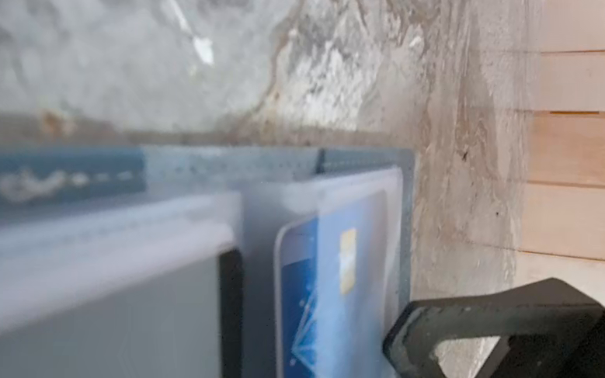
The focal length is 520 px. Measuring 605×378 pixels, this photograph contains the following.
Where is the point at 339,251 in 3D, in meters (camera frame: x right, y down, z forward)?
(0.007, 0.011, 0.095)

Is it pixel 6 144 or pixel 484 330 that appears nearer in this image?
pixel 6 144

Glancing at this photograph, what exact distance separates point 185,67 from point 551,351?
0.447 feet

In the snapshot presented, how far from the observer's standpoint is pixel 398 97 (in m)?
0.148

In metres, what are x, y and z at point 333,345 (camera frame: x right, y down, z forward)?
(0.006, 0.027, 0.093)

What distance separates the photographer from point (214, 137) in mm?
82

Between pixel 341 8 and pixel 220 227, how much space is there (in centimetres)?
5.7

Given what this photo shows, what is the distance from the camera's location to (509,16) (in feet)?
0.919

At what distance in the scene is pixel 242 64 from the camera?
8.6cm

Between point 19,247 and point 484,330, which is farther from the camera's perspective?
point 484,330

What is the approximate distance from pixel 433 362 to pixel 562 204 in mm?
449

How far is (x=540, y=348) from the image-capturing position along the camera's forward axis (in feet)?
0.502

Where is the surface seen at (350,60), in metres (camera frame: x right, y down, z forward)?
(0.011, -0.025, 0.120)

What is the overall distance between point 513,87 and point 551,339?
8.01 inches

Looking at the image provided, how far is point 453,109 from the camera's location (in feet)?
0.658

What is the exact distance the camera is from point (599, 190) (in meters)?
0.496

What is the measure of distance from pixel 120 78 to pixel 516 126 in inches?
13.00

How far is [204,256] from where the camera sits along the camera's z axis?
0.075 meters

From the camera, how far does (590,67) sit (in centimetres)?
47.8

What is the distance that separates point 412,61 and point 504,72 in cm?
15.6
